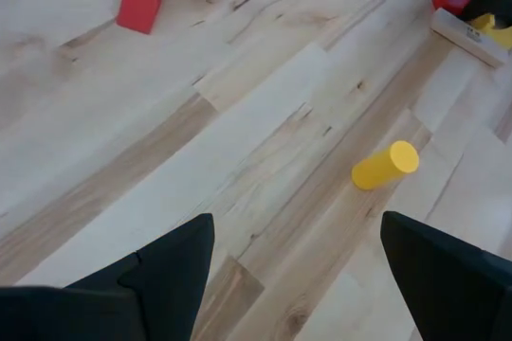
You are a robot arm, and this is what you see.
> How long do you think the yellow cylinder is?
It comes to about 2.6in.
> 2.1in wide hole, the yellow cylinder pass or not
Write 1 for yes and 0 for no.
1
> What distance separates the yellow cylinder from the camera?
Roughly 10.3in.
